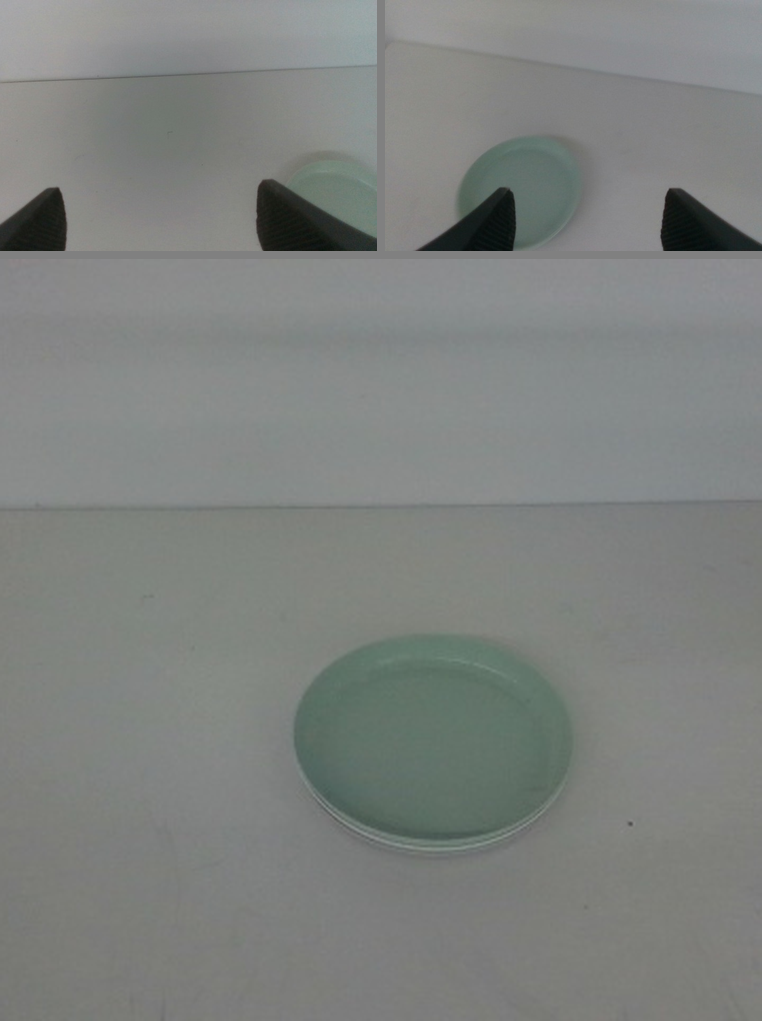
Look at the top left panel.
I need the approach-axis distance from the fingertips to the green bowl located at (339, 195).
approximately 28.6 cm
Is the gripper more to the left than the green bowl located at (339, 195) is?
yes
